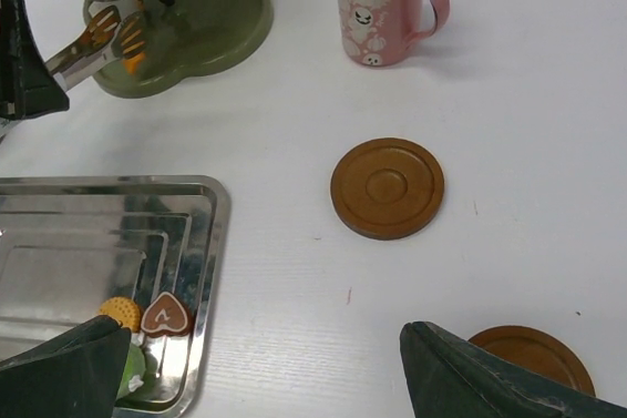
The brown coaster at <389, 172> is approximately 10.6 cm in width.
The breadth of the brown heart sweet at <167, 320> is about 4.3 cm.
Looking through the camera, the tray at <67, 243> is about 53.7 cm away.
